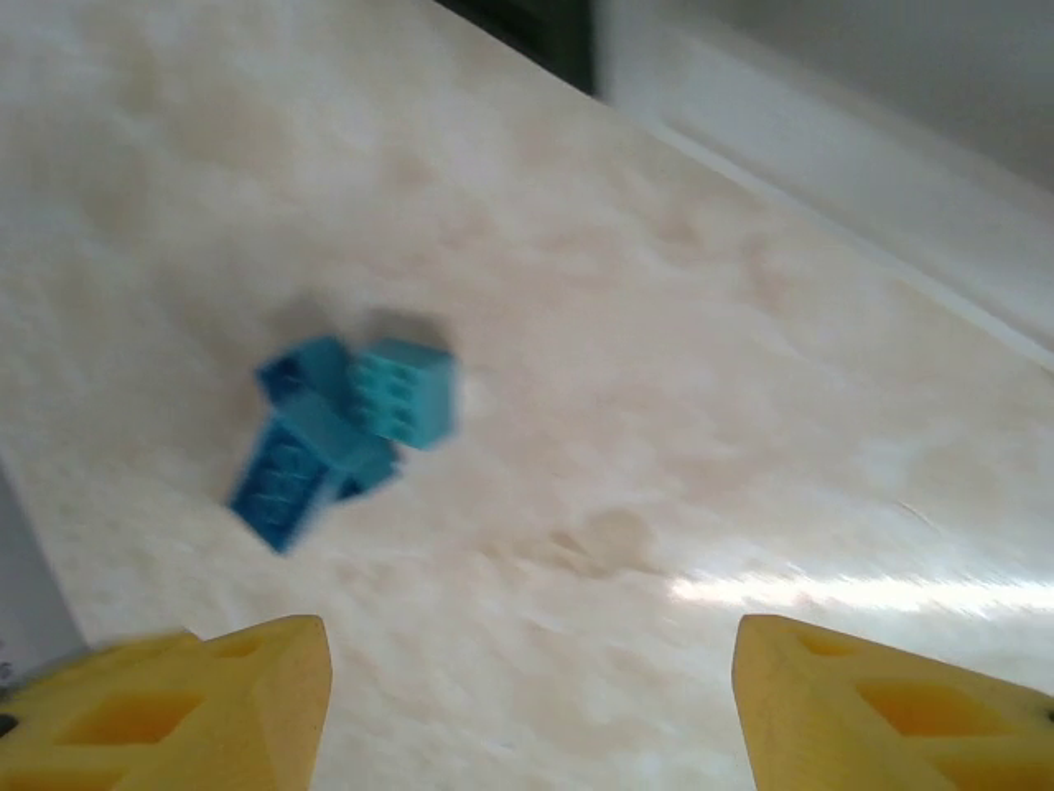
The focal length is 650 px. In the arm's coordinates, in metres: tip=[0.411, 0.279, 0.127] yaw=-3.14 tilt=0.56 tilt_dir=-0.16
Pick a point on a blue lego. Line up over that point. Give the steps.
Blue lego: at (404, 379)
Going straight down, the gripper lands at: (742, 401)
Gap right in the picture: about -0.108 m
Gap up in the picture: about -0.005 m (measured in the arm's xy plane; from this camera angle, the point appears above the landing spot)
Picture right, in the arm's axes = (cos(yaw), sin(yaw)) = (cos(-3.14), sin(-3.14)) = (-1.000, -0.002)
Picture up, in the arm's axes = (-sin(yaw), cos(yaw)) = (0.002, -1.000)
Move = gap right * picture right + gap up * picture up = -0.108 * (-1.000, -0.002) + (-0.005) * (0.002, -1.000) = (0.108, 0.005) m
Goal = tip + move = (0.411, 0.279) + (0.108, 0.005) = (0.519, 0.284) m
Distance to move = sqrt(0.108^2 + 0.005^2) = 0.108 m
Already lined up (within 0.02 m)? 0.108 >= 0.02, so no
